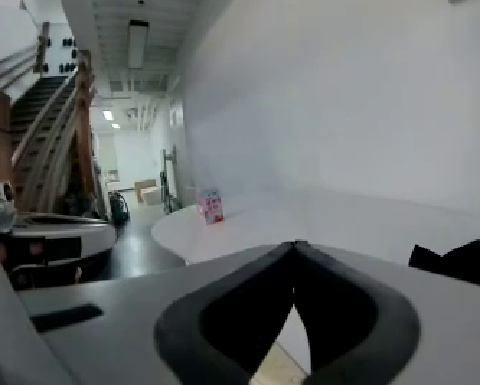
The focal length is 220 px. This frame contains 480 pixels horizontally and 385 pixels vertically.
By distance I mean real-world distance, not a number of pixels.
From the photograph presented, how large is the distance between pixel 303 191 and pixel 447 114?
0.610 m

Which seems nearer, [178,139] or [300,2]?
[300,2]

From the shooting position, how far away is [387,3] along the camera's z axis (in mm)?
377

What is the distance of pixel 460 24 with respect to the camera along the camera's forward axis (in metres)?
0.237

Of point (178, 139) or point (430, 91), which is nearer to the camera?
point (430, 91)

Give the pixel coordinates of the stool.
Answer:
[277,375]

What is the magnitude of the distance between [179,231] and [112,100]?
4396 mm

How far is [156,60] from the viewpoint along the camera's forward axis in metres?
2.934

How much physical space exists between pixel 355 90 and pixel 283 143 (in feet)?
1.527

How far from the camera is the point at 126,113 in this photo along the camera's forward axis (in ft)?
14.113

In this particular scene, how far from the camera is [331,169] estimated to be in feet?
2.548

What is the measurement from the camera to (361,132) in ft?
2.004

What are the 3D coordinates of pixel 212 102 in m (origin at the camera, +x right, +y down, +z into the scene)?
(-0.253, -0.736, 1.734)

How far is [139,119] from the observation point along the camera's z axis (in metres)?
4.389

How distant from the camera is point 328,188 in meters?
0.812

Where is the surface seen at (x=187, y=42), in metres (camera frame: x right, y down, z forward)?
(-0.757, -1.773, 2.315)

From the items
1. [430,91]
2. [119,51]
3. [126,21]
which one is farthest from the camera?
[119,51]

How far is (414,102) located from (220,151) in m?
1.483
